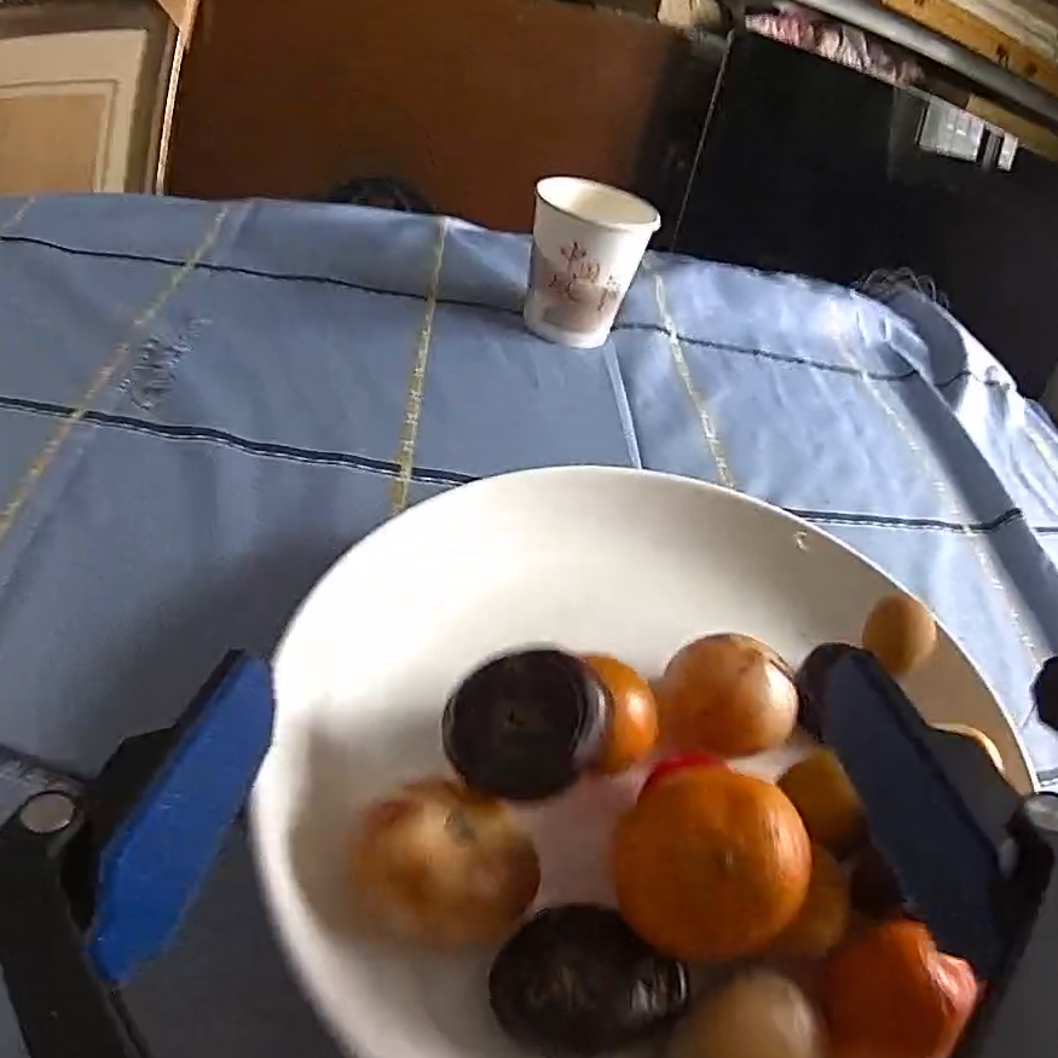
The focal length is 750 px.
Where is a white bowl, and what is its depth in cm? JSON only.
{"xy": [440, 584], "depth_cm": 24.2}
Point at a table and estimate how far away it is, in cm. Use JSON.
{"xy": [77, 439], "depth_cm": 27.9}
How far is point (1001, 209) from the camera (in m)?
1.194
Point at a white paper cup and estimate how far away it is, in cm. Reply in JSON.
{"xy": [588, 260], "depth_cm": 40.2}
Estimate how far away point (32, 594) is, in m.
0.215
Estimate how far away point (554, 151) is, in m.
1.159
